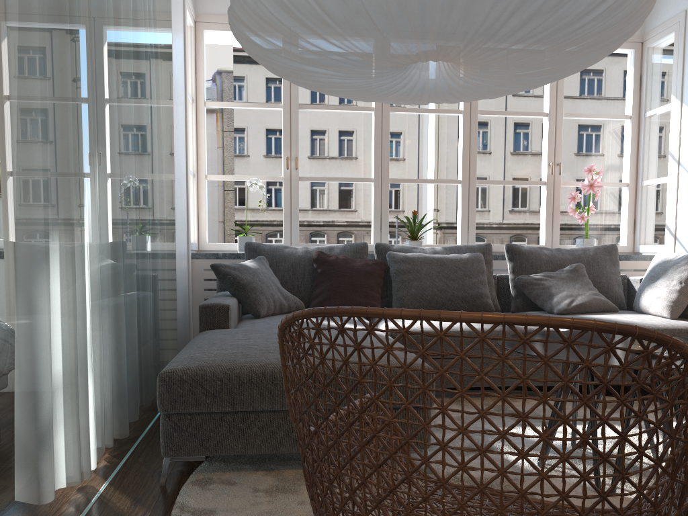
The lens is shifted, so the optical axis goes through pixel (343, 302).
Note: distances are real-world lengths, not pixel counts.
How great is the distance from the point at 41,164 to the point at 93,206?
0.42 meters

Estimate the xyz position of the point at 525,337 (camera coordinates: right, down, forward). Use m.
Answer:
(0.24, 0.05, 0.80)

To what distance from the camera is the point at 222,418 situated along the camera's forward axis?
2.05 m

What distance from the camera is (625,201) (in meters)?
17.1

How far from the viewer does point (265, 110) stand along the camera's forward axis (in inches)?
2340

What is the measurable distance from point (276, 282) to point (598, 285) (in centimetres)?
217

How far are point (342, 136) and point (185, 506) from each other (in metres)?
59.0

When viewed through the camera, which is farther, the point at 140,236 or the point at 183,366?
the point at 140,236

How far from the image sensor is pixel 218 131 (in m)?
59.3

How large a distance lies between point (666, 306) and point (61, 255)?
325cm

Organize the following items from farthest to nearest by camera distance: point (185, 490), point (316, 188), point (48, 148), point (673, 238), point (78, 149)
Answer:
point (316, 188) > point (673, 238) > point (185, 490) > point (78, 149) > point (48, 148)

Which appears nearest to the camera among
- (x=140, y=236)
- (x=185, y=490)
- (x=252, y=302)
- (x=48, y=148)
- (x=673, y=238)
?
(x=48, y=148)

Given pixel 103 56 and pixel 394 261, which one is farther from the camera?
pixel 394 261

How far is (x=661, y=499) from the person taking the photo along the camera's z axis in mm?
825

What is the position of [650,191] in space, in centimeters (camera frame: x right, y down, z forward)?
(1448, -528, 2811)

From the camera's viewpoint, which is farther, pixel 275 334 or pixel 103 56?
pixel 275 334

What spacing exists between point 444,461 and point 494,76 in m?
1.72

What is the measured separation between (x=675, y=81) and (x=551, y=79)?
267 centimetres

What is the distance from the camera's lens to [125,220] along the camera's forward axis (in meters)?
2.34

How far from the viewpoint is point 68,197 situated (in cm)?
170

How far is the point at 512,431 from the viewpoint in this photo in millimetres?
2667

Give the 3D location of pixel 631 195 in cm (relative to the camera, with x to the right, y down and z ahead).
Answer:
(231, -86, 476)

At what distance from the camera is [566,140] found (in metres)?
50.2
